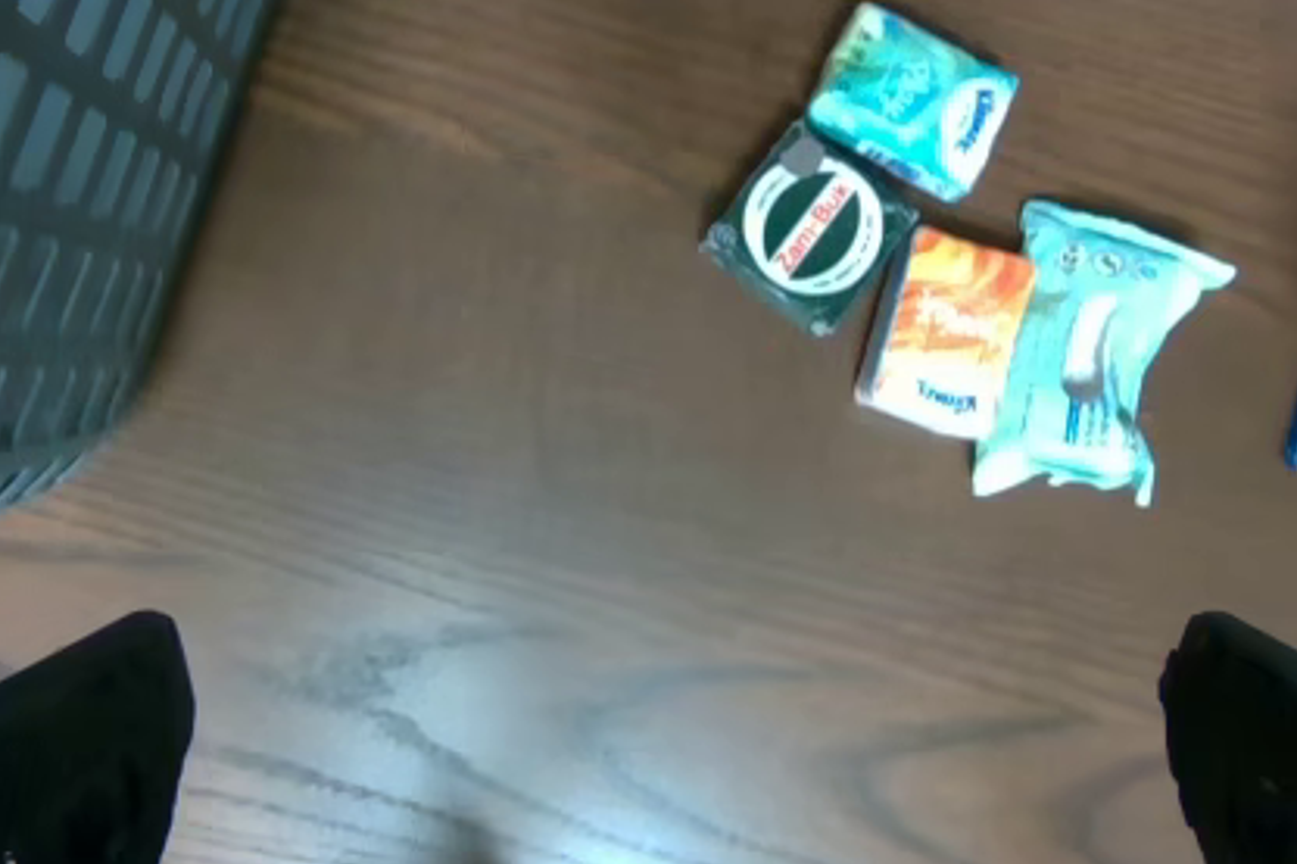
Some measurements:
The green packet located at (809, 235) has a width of 6.5 cm.
